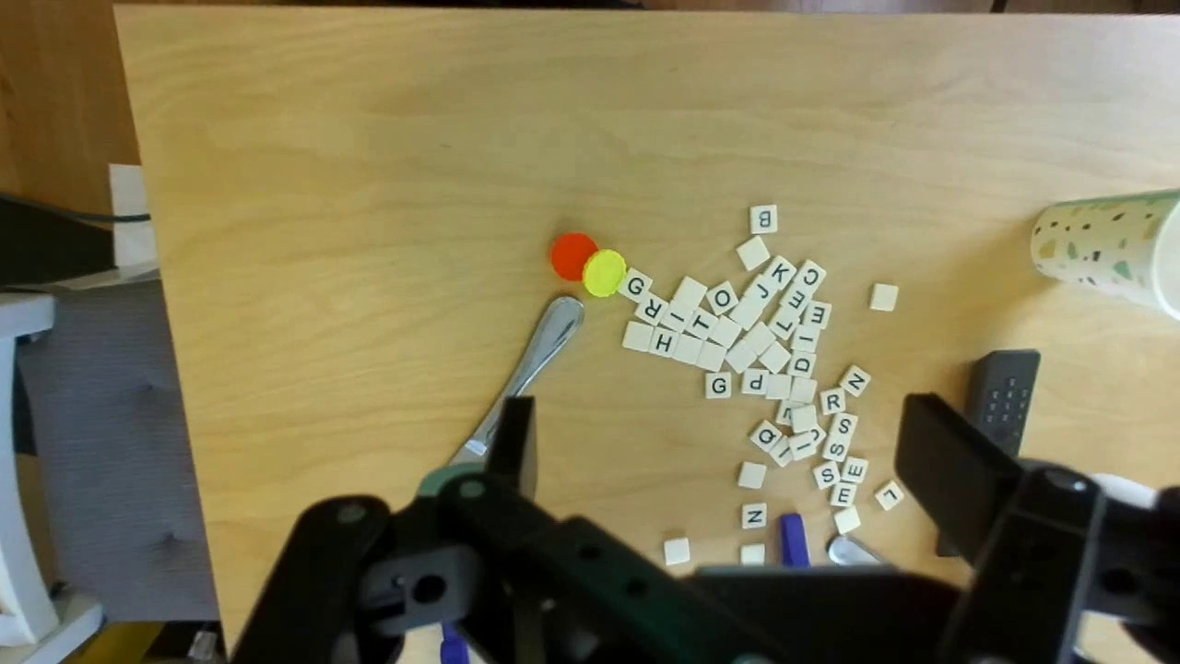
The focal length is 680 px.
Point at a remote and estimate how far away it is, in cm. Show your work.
Pixel: (1004, 397)
Edges: (967, 391), (1030, 404)
Size in the image = √((1030 − 967)² + (404 − 391)²) = 64 px
True size ≈ 4.7 cm
Depth = focal length × true size ÷ size in the image = 680 × 4.7 ÷ 64 = 49.9 cm
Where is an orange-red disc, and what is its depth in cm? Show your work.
Pixel: (572, 254)
Edges: (558, 276), (581, 233)
Size in the image = √((581 − 558)² + (276 − 233)²) = 49 px
True size ≈ 3.2 cm
Depth = focal length × true size ÷ size in the image = 680 × 3.2 ÷ 49 = 44.4 cm
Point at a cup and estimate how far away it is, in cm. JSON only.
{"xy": [1102, 250], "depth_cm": 44.3}
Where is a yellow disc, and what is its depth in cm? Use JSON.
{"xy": [606, 275], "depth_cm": 44.8}
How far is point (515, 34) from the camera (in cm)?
42.0
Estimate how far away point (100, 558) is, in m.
0.766
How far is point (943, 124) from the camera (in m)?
0.480
